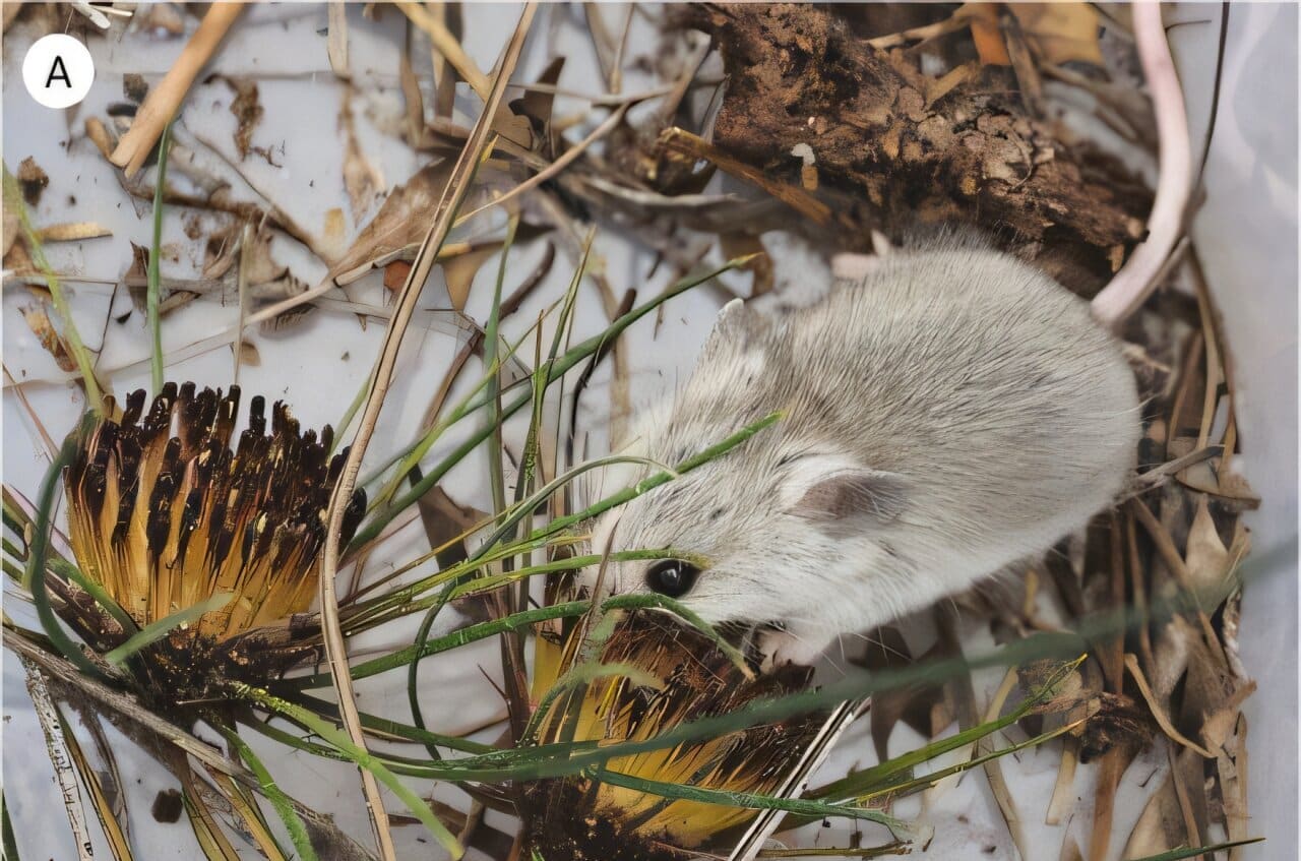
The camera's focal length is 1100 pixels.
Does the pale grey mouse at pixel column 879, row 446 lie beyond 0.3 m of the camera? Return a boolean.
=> False
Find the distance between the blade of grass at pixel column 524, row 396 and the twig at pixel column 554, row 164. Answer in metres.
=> About 0.031 m apart.
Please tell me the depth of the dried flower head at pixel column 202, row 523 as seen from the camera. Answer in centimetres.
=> Depth: 13.8 cm.
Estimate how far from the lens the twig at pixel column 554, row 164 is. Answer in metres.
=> Approximately 0.144 m.
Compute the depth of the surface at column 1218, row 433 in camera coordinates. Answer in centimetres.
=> 14.4 cm, roughly.
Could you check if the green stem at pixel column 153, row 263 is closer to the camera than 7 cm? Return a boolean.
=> False
